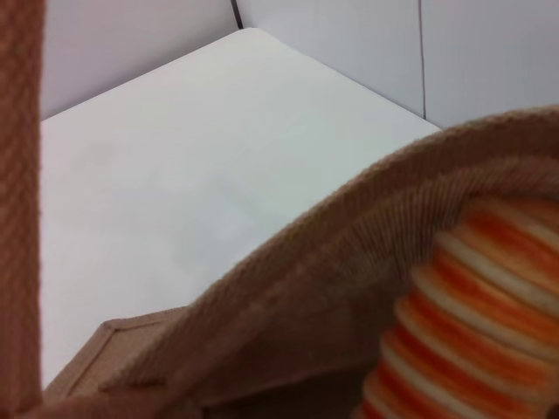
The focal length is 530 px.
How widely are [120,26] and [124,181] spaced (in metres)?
0.268

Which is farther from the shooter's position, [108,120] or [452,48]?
[108,120]

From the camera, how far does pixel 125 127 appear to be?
1.994 feet

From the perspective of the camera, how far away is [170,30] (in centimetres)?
73.3

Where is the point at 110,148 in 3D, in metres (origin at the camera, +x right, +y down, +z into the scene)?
(-0.191, -0.068, 0.581)

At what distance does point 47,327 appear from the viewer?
40.2 cm

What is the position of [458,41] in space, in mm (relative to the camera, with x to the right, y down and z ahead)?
(131, -127, 401)

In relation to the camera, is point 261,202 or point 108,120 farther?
point 108,120

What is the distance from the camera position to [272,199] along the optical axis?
457 mm

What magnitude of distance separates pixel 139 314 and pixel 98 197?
168 mm

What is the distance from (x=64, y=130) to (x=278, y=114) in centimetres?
26.6

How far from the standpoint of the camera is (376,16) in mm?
478

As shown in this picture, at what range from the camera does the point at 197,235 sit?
44.3cm

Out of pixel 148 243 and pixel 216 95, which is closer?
pixel 148 243

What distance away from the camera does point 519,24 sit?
0.344m

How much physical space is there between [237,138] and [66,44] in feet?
0.927

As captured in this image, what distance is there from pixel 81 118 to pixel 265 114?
0.796 ft

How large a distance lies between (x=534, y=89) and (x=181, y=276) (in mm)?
287

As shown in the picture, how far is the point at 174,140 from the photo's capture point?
0.565 metres

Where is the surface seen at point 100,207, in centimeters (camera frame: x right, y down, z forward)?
(-17.5, -0.3, 50.3)

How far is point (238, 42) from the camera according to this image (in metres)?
0.719
